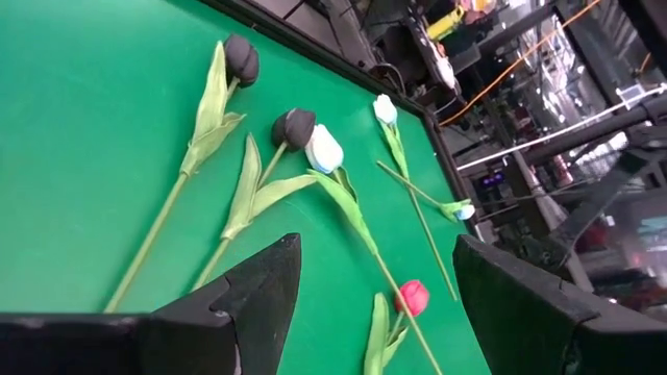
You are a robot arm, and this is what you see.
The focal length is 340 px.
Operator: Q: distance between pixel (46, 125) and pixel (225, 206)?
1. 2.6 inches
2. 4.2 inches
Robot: 2.
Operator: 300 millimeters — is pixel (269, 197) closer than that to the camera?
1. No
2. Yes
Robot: 2.
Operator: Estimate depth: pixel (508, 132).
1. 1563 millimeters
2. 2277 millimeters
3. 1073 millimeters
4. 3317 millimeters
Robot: 4.
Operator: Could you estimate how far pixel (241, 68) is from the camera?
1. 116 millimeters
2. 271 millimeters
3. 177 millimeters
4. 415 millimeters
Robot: 2.
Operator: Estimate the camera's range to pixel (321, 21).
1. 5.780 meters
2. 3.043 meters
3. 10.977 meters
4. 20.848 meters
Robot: 2.
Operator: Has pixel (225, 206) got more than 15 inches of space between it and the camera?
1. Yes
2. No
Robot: 2.
